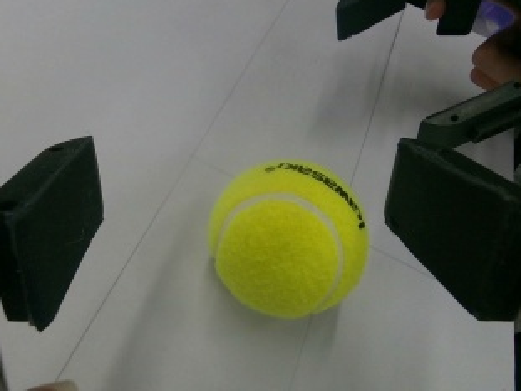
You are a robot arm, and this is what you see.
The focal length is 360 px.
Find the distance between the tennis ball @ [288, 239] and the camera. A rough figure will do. 13 centimeters.
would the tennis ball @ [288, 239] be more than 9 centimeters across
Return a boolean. False
